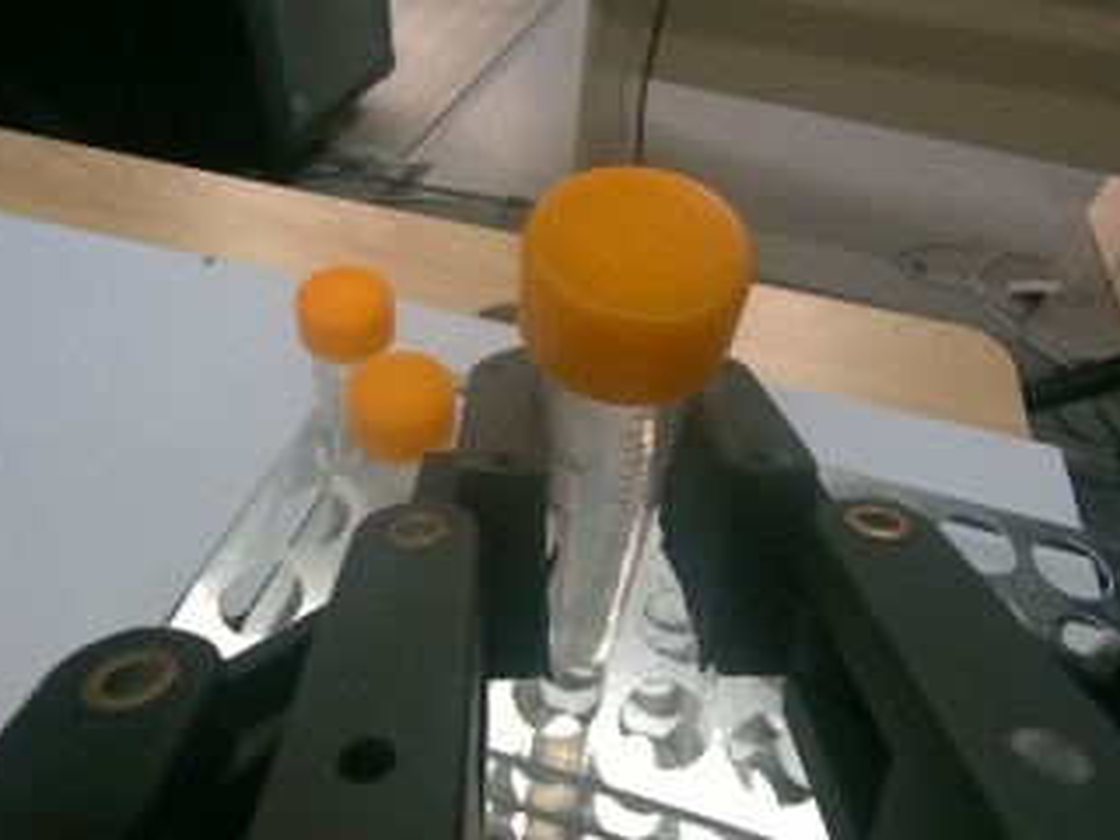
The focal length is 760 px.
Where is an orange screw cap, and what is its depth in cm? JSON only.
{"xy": [404, 390], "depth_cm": 14.3}
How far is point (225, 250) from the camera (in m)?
0.41
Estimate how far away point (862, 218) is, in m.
1.78
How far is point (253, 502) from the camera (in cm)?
19.0
